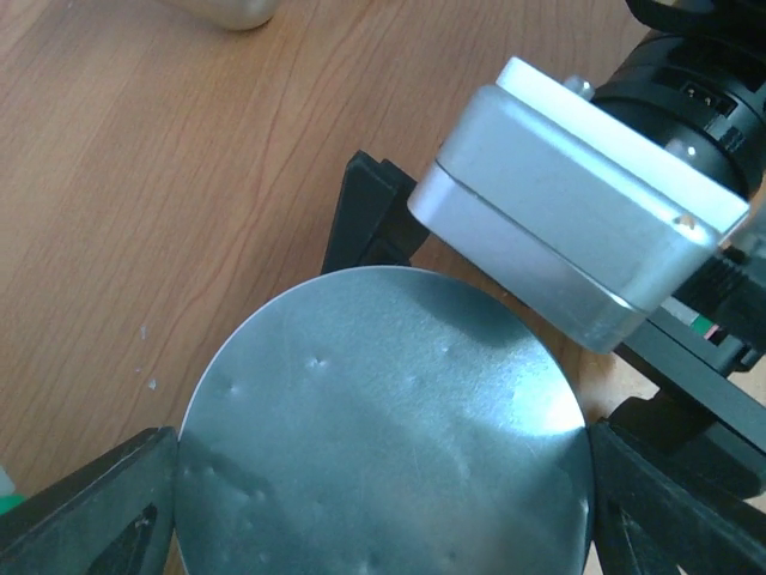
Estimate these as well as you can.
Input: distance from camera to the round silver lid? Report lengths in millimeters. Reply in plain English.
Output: 91 millimetres or so.
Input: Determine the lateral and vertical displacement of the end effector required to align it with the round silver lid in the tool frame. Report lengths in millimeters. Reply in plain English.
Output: Jog 0 millimetres left and 9 millimetres up.
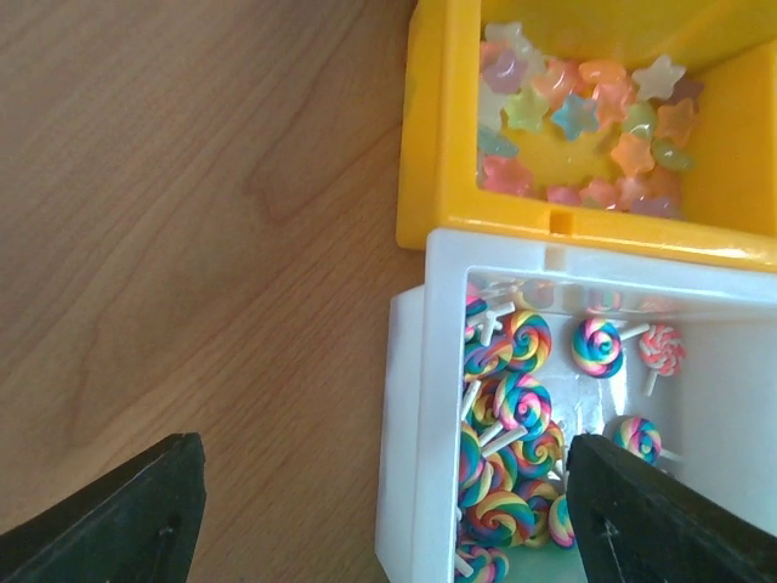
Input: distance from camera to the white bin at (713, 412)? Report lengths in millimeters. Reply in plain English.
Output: 205 millimetres or so.
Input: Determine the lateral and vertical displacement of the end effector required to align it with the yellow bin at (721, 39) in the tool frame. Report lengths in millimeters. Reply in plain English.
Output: Jog 145 millimetres right and 86 millimetres up.
